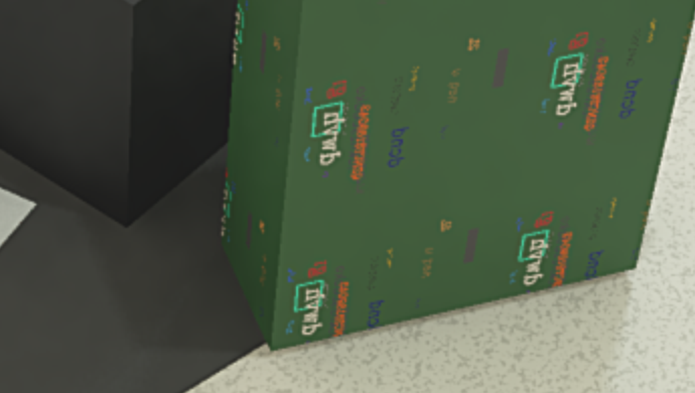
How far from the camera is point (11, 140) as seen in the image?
1.074 metres

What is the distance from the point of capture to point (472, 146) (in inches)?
38.31

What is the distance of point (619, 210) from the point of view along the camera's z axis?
1032mm

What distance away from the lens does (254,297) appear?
102.3 cm
